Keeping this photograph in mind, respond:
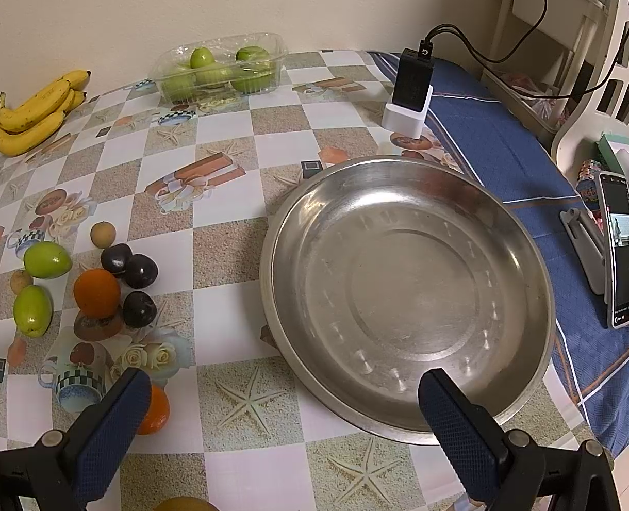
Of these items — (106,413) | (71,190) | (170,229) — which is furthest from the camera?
(71,190)

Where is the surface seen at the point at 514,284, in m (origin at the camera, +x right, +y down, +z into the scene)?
(0.178, 0.022, 0.239)

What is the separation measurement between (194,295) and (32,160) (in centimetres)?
41.2

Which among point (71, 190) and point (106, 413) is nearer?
point (106, 413)

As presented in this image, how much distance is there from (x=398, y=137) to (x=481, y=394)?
28.8 cm

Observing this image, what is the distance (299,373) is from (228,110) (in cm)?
34.2

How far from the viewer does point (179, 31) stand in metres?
0.406

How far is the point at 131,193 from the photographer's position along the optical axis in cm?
28.9

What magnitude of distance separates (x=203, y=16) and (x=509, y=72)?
1.986 ft

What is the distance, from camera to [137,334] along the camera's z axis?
0.210 meters

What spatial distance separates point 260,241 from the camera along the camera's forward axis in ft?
0.859

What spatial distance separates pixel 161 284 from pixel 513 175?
409 mm

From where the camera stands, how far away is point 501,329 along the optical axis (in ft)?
0.734

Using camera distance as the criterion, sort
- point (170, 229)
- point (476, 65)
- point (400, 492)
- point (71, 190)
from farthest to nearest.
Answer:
point (476, 65), point (71, 190), point (170, 229), point (400, 492)

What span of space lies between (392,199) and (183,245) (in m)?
0.192

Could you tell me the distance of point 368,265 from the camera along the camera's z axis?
0.252 meters

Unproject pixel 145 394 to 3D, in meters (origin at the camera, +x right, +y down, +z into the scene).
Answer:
(-0.058, 0.048, 0.090)

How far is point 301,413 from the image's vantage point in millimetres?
188

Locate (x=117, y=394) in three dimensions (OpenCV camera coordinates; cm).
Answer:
(-5.9, 4.1, 7.5)

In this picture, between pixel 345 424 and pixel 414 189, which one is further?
pixel 414 189

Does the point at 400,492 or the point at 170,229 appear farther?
the point at 170,229

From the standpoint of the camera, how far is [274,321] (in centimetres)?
18.8

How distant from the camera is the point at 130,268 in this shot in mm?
220
